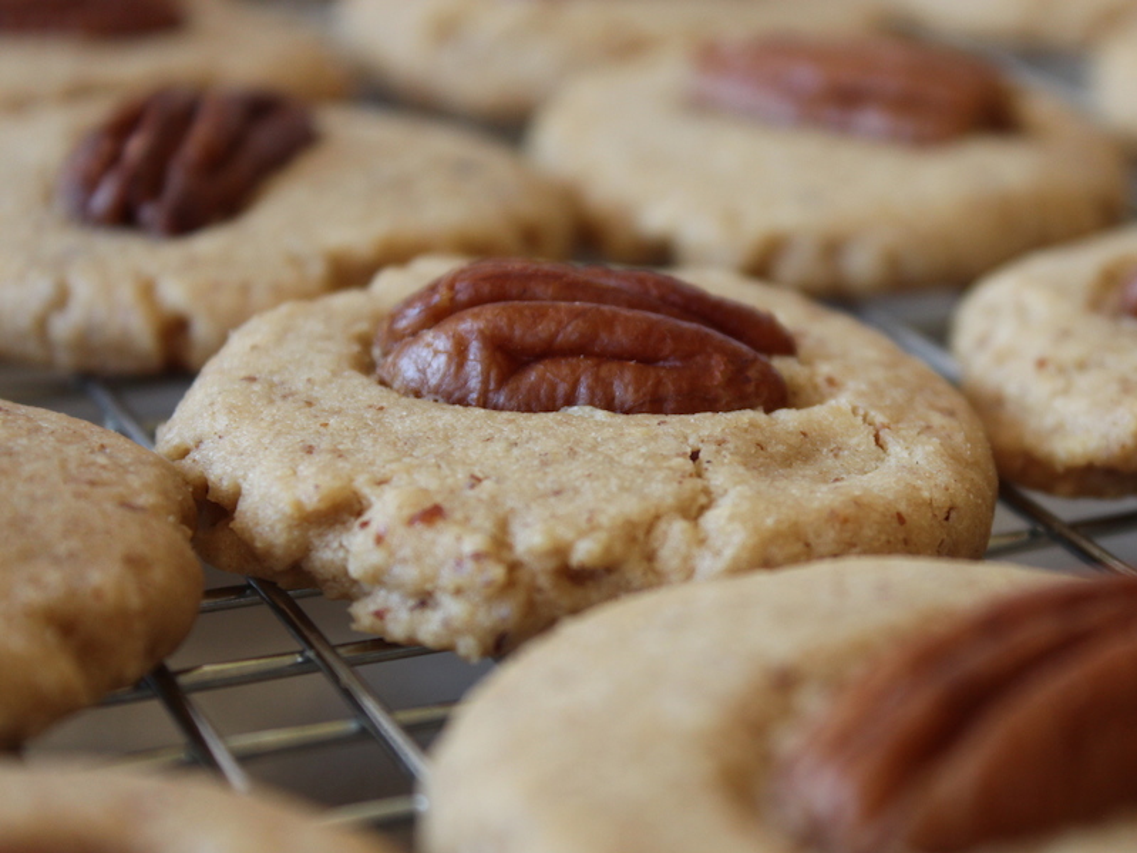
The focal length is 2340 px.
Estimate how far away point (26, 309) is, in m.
0.19
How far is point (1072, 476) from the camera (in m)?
0.18
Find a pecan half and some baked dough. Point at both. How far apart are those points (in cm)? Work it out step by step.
Pecan half: pixel (1046, 722), depth ≈ 12.8 cm
Baked dough: pixel (561, 476), depth ≈ 15.9 cm
Offset in the image plane ≈ 3.2 cm
Depth offset = 15.9 - 12.8 = 3.1 cm
Total distance = √(offset in the image plane² + depth offset²) = √(3.2² + 3.1²) = 4.5 cm
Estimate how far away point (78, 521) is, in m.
0.15
